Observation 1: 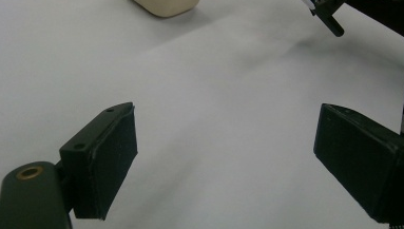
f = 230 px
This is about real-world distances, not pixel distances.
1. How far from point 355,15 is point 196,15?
approximately 0.364 m
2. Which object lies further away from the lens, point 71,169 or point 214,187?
point 214,187
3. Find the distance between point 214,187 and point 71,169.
approximately 0.119 m
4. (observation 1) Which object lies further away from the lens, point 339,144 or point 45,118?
point 45,118
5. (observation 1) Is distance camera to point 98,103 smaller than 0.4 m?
yes
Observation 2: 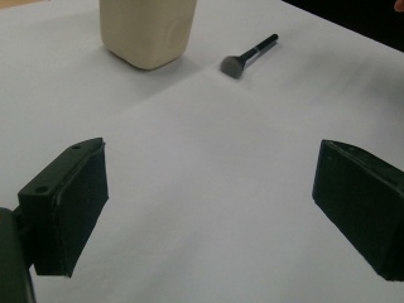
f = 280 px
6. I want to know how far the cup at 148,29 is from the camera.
approximately 0.256 m
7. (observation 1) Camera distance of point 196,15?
approximately 0.300 m
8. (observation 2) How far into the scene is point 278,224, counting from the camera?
approximately 0.212 m
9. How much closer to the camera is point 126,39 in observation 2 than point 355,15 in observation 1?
0.186 m
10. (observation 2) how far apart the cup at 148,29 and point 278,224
approximately 0.207 m
